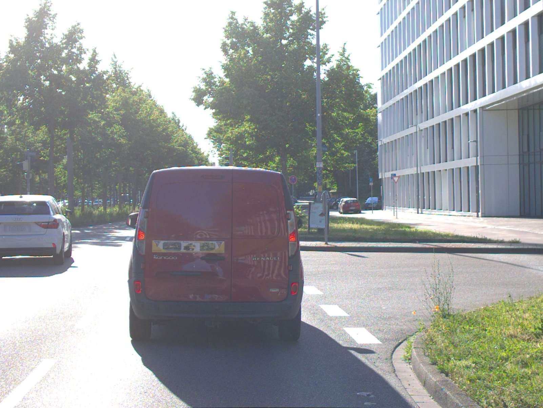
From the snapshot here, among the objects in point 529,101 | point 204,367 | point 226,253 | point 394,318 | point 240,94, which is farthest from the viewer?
point 529,101

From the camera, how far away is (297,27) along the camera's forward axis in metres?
54.3

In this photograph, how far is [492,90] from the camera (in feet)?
229

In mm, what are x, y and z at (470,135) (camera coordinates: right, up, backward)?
(13339, 4551, -78037)

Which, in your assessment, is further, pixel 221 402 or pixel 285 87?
pixel 285 87

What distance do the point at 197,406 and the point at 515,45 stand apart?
58642 millimetres

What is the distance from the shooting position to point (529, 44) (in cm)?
5930

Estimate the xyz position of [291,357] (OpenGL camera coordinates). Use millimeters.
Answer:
(189, -1417, -10826)

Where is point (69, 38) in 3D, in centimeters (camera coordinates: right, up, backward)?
(-945, 767, -5432)

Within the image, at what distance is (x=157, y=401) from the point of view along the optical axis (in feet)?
28.0

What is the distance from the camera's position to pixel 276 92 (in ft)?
174

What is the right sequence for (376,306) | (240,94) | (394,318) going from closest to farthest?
(394,318)
(376,306)
(240,94)

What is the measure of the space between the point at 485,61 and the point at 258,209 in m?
63.6

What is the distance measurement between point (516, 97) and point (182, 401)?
57.6 m

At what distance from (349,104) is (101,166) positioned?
15993 mm

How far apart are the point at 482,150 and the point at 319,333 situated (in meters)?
61.3

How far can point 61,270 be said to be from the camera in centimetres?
2205

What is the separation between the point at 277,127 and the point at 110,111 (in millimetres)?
16064

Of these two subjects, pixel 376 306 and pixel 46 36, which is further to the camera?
pixel 46 36

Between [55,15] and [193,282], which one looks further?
[55,15]

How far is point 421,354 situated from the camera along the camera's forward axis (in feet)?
35.0

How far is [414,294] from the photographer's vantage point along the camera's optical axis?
1752cm

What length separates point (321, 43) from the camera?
5390cm
